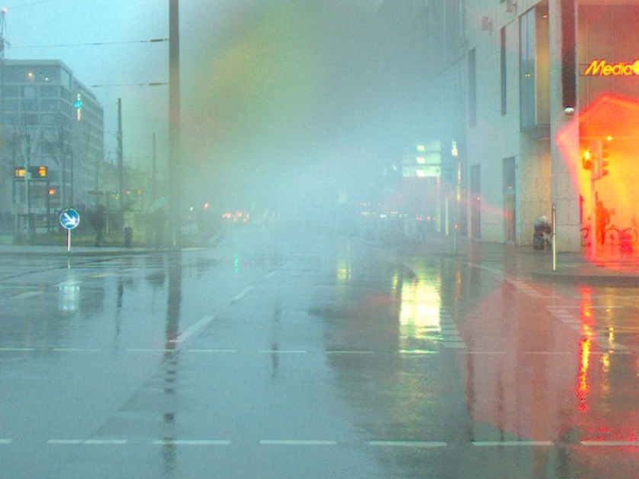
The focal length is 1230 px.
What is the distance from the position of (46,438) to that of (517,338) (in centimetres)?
4491

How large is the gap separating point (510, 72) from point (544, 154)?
4008 millimetres

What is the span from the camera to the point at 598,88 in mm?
48482

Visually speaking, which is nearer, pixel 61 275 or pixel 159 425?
pixel 159 425

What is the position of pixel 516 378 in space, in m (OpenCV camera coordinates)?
(8.91, 6.02, 56.08)

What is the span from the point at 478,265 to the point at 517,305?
18.3ft

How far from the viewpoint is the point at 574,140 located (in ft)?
148

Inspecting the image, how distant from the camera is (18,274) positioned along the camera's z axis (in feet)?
127

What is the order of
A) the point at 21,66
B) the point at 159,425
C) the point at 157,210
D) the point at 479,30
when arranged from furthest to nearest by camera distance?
1. the point at 479,30
2. the point at 157,210
3. the point at 21,66
4. the point at 159,425

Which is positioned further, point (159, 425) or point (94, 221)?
point (94, 221)

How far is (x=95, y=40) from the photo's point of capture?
127 ft

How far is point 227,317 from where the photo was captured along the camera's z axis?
16419 millimetres

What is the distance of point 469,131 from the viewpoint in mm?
62074

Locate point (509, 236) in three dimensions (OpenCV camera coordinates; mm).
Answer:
(8371, -146, 54362)

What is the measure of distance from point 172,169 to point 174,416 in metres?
37.1

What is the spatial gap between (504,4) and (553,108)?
9.57 m

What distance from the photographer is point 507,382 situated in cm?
5260

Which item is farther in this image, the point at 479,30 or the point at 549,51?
the point at 479,30

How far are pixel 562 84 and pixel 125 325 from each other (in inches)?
709

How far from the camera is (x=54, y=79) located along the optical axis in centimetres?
3879

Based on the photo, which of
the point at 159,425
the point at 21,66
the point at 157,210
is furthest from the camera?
the point at 157,210

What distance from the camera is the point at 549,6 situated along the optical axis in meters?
45.7

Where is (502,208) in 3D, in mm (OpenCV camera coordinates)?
(8112, -1339, 54531)
